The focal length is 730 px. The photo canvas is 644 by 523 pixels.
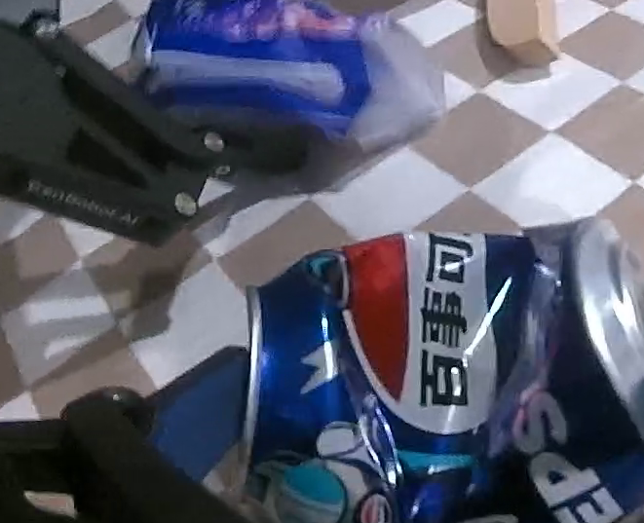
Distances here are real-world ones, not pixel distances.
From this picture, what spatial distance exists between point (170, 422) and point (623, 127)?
0.201m

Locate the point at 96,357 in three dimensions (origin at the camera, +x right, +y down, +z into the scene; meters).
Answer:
(-0.076, 0.033, 0.234)

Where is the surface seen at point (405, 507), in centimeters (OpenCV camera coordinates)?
(1.3, 4.3, 12.1)

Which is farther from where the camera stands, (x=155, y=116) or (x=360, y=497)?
(x=155, y=116)

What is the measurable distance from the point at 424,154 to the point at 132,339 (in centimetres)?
12.2

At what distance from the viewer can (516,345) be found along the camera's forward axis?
0.399ft

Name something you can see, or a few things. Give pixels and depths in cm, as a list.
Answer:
- crushed blue Pepsi can (445,378): 12.4 cm

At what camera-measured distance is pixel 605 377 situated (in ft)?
0.359

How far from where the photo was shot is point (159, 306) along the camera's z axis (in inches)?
9.53

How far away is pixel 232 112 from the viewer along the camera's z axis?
0.255 meters

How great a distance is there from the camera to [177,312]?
0.239 m

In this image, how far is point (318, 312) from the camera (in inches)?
5.11

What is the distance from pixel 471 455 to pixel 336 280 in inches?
1.54

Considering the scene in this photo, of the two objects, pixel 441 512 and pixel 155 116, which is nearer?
pixel 441 512

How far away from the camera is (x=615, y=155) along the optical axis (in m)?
0.236

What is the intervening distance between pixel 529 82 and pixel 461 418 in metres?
0.187

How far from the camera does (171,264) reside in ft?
0.830

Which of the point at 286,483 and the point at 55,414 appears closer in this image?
the point at 286,483
